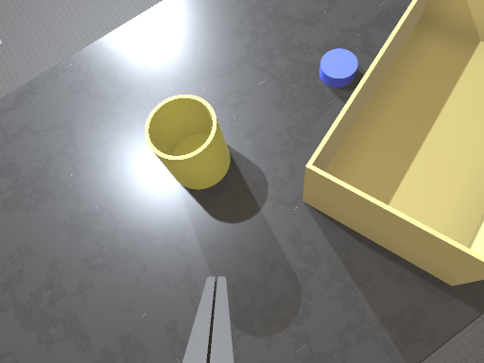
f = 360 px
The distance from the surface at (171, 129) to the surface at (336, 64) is 0.241 metres.
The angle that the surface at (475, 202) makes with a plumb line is 90°.
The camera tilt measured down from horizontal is 68°.
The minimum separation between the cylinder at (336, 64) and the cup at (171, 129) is 0.165 metres.
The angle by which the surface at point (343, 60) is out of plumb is 90°.
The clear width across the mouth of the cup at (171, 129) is 0.074 metres.
